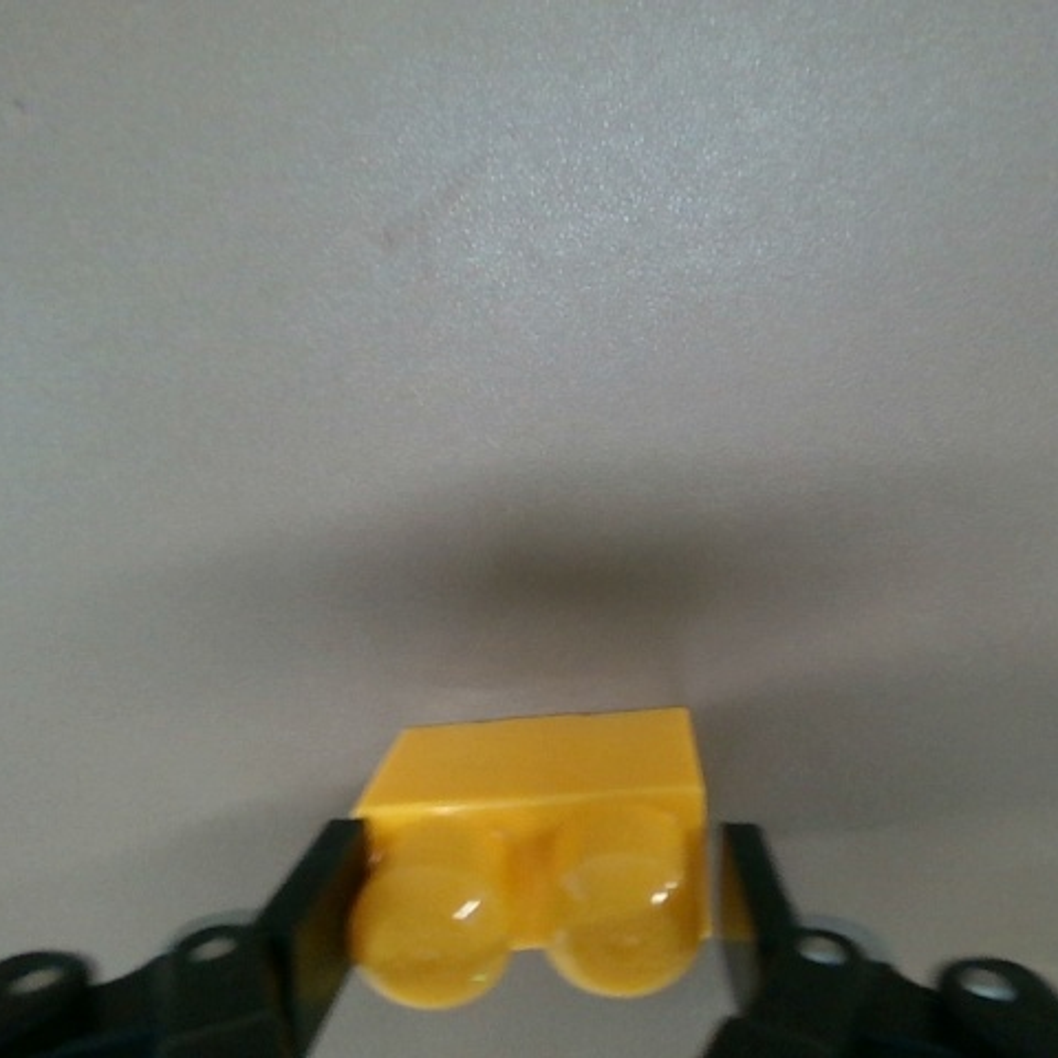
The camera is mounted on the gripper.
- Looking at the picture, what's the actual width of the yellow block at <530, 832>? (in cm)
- 5.7 centimeters
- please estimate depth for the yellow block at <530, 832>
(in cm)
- 14.9 centimeters
